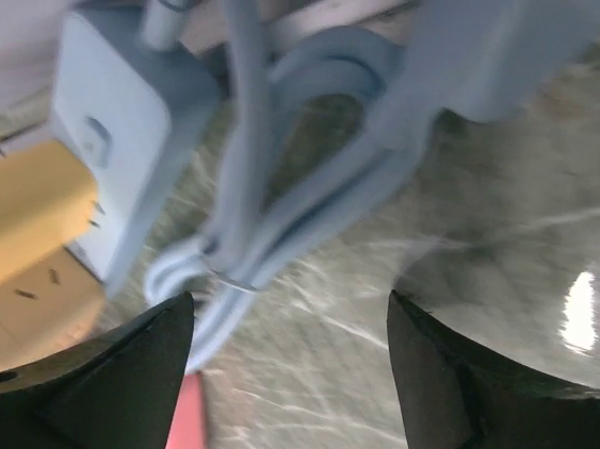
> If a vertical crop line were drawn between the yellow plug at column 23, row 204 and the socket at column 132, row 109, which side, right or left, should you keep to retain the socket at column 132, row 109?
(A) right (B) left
A
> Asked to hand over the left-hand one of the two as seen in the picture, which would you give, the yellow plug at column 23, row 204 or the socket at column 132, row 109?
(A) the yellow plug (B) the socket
A
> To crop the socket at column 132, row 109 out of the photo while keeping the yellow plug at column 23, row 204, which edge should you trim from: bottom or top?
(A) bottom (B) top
B
